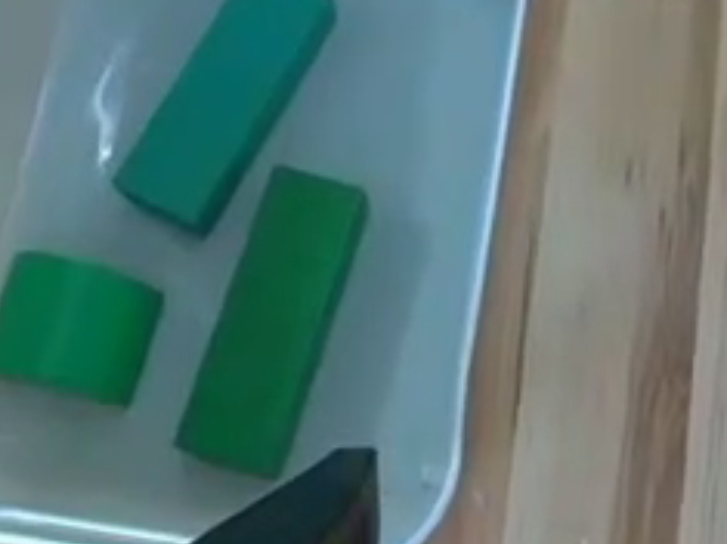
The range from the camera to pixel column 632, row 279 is 263 millimeters.
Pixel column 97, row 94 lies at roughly 290 millimeters from the camera.
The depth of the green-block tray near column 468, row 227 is 268 millimeters.
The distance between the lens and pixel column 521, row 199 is 272 millimeters.
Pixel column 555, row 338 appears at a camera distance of 261 millimeters.
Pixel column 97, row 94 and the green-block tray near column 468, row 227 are 109 millimeters apart.
